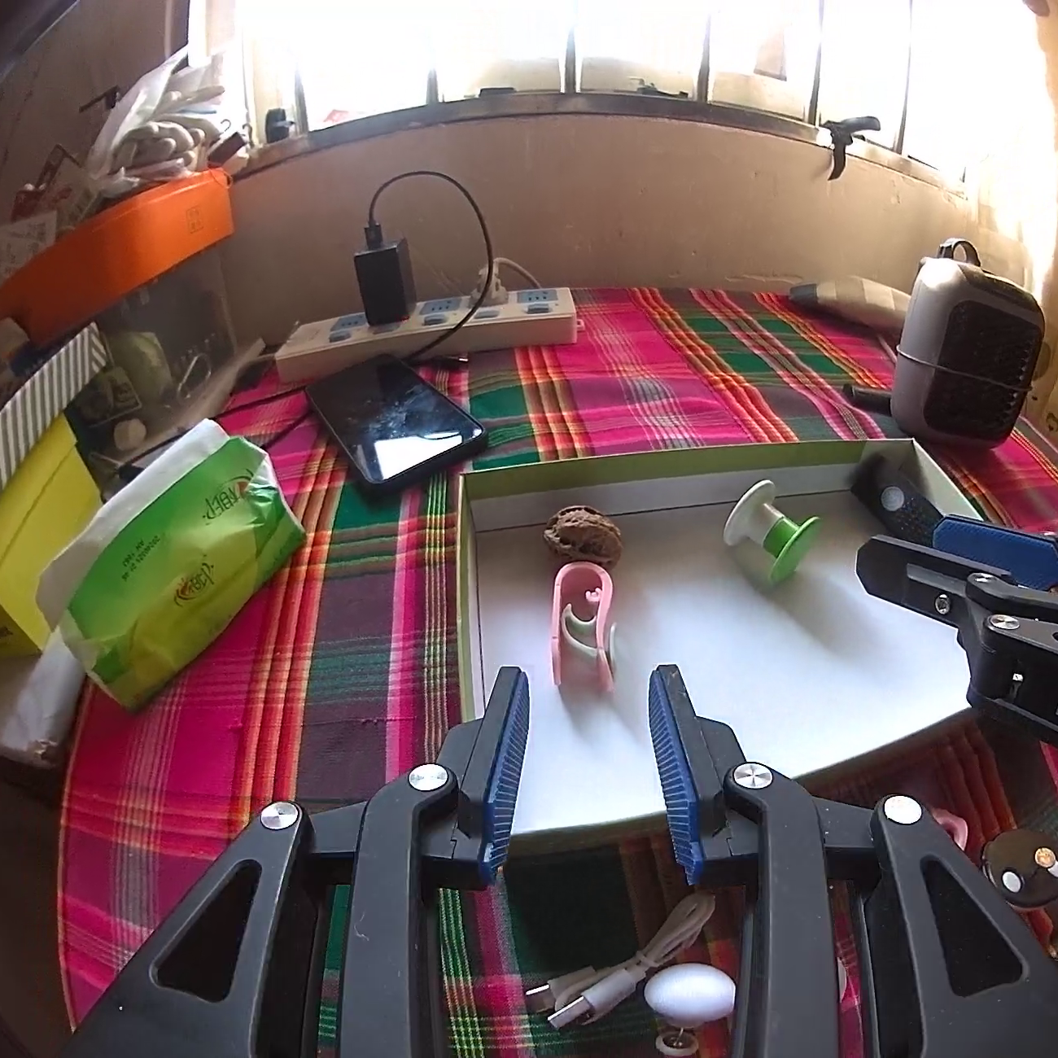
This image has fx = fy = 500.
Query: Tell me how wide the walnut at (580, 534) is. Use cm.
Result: Roughly 2.1 centimeters.
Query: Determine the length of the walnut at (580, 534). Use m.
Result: It measures roughly 0.031 meters.
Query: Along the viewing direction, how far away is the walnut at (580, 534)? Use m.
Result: It's roughly 0.194 meters from the lens.
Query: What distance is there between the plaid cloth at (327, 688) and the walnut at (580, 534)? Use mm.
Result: Estimated: 119 millimeters.
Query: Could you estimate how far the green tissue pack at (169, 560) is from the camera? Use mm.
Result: Its depth is about 168 millimeters.
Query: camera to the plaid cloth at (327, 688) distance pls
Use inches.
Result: About 6.8 inches.
